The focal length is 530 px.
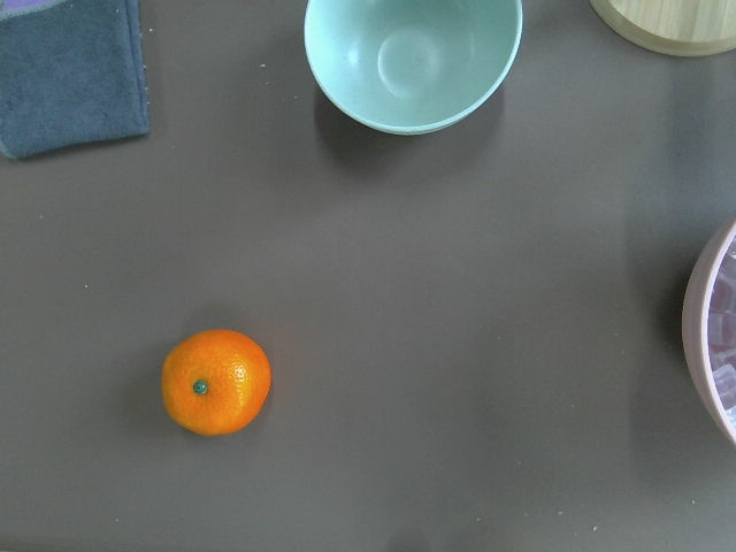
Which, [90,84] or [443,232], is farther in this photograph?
[90,84]

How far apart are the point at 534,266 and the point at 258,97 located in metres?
0.237

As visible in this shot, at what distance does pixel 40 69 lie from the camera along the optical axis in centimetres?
41.6

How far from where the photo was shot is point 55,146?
16.24 inches

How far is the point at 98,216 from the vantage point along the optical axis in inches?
16.38

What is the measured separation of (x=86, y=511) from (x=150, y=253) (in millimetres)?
205

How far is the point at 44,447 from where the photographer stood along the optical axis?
1.365ft

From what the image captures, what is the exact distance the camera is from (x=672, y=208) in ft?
1.165

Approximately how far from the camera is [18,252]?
42.5 centimetres

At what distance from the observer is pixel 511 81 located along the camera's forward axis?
0.373 metres

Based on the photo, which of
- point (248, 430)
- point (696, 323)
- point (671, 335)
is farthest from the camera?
point (248, 430)

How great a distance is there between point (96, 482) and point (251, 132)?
0.963 feet

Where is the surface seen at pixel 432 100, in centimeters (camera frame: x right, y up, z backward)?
(4.4, 12.0, -36.6)

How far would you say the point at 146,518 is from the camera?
402mm

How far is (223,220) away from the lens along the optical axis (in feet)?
1.316

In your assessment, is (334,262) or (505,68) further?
(334,262)

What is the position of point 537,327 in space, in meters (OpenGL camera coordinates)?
(0.116, -0.036, -0.366)

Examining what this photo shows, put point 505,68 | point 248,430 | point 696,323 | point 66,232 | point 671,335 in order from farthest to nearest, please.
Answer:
1. point 66,232
2. point 248,430
3. point 671,335
4. point 505,68
5. point 696,323

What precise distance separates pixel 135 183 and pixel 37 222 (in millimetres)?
89

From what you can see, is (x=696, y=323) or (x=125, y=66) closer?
(x=696, y=323)

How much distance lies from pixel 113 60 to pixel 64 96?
0.048m

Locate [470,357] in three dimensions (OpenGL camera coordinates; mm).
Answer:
(71, -58, -372)

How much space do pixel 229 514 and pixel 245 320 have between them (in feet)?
0.472
